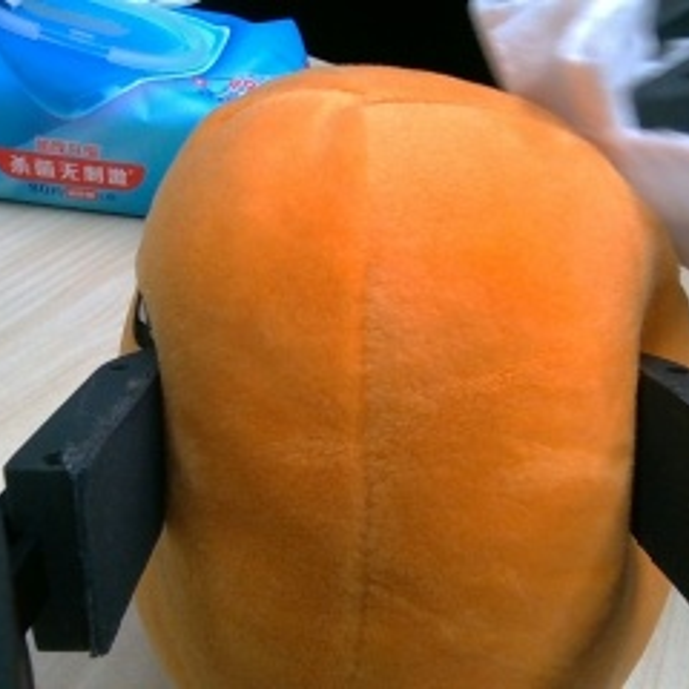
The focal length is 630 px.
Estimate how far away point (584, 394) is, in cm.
7.5
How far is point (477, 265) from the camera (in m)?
0.072
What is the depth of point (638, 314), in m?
0.082
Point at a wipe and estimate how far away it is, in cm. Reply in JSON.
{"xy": [30, 101], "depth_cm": 24.0}
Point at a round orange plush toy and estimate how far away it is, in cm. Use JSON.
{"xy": [411, 291], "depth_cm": 7.1}
